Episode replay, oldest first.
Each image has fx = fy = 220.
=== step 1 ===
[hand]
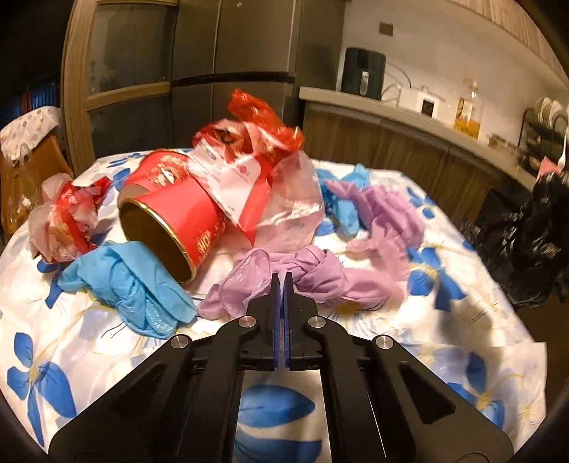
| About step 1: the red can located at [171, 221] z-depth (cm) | 11.7 |
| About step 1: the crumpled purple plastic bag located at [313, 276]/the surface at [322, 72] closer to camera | crumpled purple plastic bag located at [313, 276] |
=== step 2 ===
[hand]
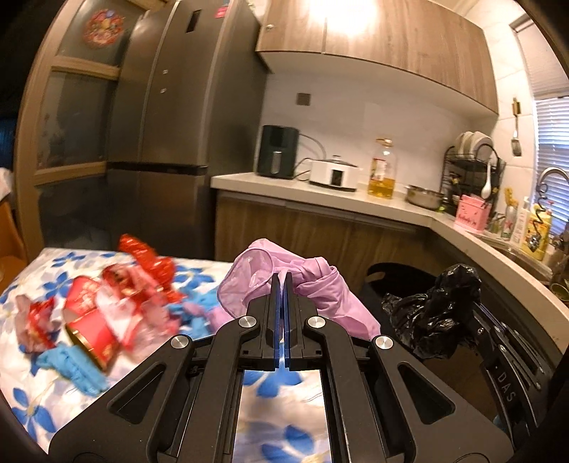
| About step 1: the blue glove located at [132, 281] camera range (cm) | 10.7 |
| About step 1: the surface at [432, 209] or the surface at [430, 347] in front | surface at [430, 347] |
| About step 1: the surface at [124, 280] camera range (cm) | 10.5 |
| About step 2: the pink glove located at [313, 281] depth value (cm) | 12.9 |
